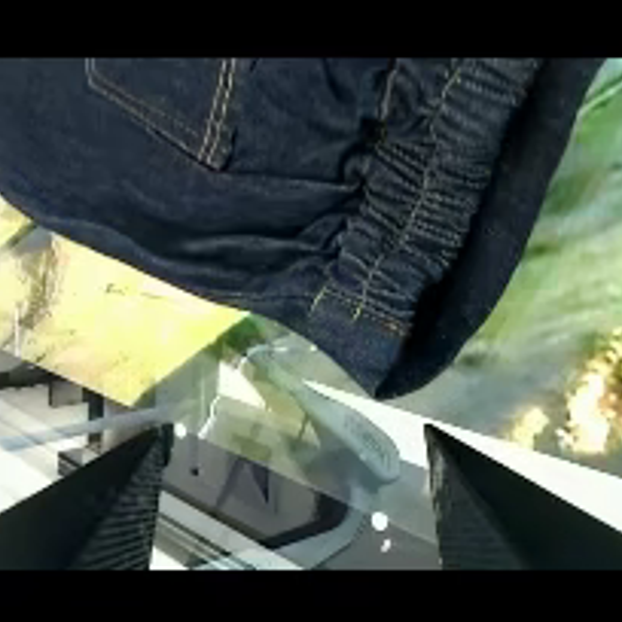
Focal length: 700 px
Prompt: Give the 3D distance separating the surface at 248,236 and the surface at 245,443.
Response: Looks like 13.8 centimetres.

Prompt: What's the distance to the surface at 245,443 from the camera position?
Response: That's 38.7 centimetres.

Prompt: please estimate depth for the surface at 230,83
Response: Close to 28.8 centimetres.

